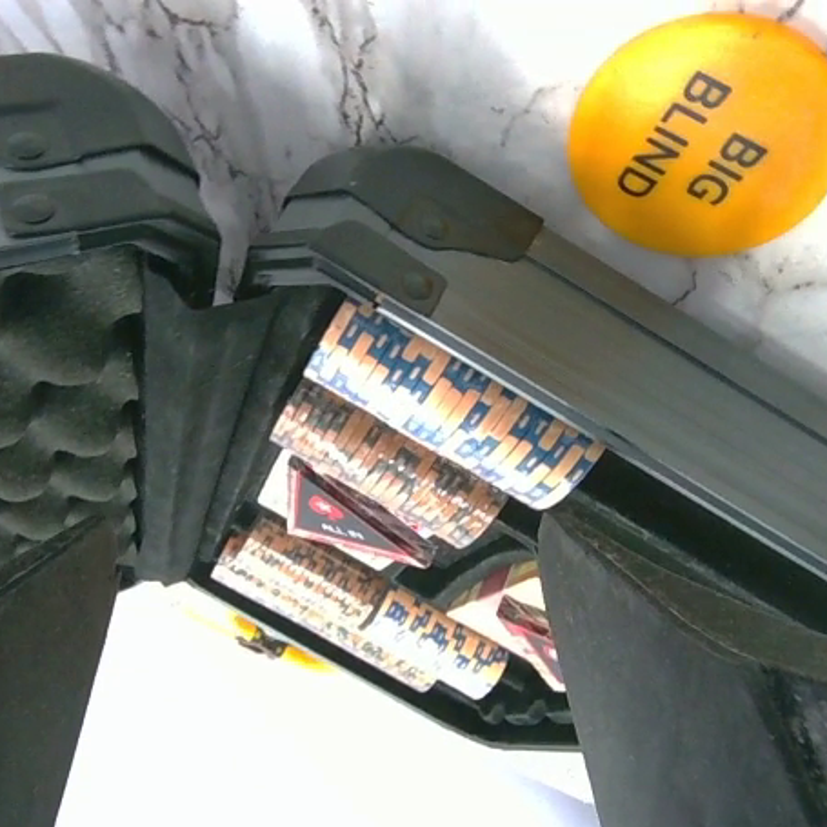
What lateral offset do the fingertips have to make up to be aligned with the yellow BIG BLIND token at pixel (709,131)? Right: 0.071 m
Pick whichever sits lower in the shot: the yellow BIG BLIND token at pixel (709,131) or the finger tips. The finger tips
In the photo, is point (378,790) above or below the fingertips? Below
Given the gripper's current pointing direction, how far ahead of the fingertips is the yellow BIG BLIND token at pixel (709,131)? Roughly 0.045 m
